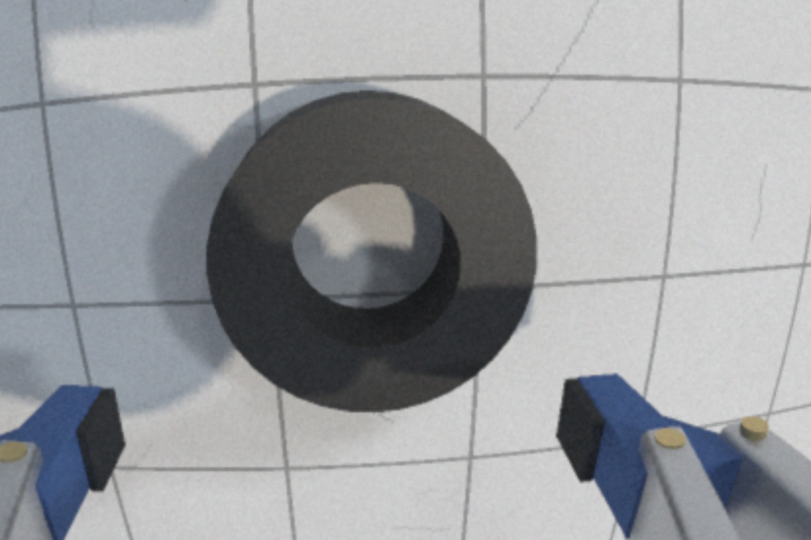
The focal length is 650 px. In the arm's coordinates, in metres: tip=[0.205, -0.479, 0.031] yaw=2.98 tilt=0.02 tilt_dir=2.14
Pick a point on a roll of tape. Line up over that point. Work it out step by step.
Roll of tape: pixel (405, 330)
Where the gripper would land: (337, 361)
Gap right in the image: about 0.013 m
Gap up in the image: about 0.004 m
Image right, in the arm's axes = (cos(yaw), sin(yaw)) = (cos(2.98), sin(2.98)) = (-0.987, 0.161)
Image up, in the arm's axes = (-sin(yaw), cos(yaw)) = (-0.161, -0.987)
Move = gap right * image right + gap up * image up = 0.013 * (-0.987, 0.161) + 0.004 * (-0.161, -0.987) = (-0.013, -0.002) m
Target = tip + move = (0.205, -0.479) + (-0.013, -0.002) = (0.192, -0.481) m
Length of the move = sqrt((-0.013)^2 + (-0.002)^2) = 0.013 m
Lined up before moving (within 0.02 m)? 0.013 < 0.02, so yes
